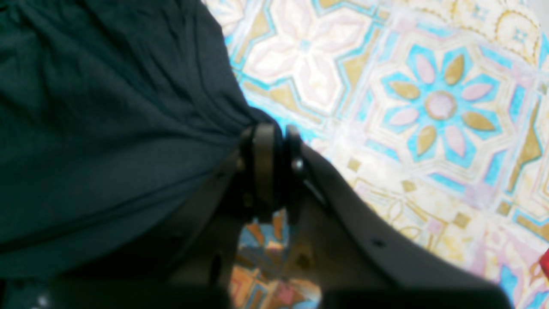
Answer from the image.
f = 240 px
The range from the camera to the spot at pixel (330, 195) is seven centimetres.
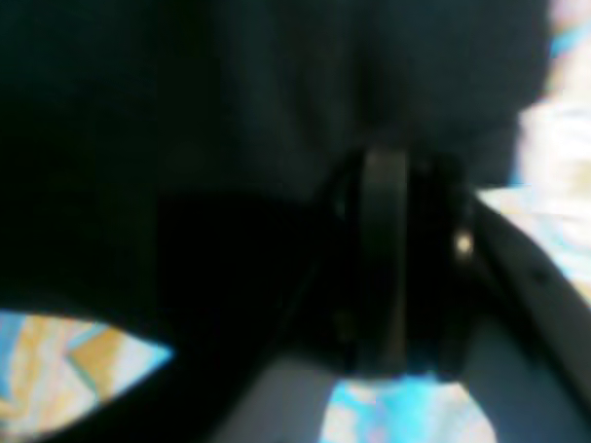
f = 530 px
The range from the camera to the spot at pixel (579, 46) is fifteen centimetres.
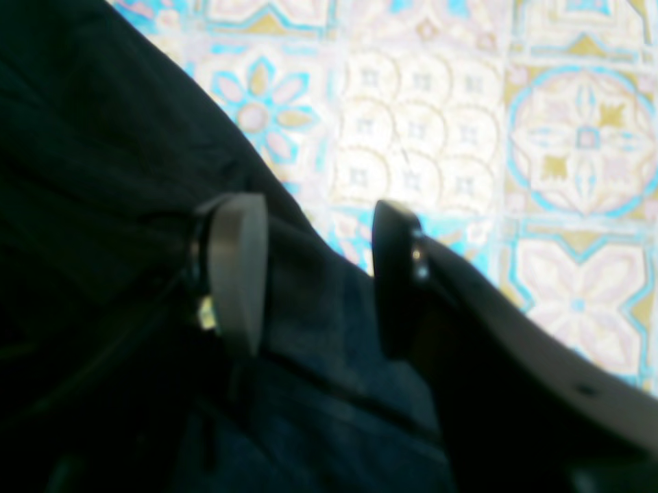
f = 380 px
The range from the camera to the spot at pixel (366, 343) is seventeen centimetres.
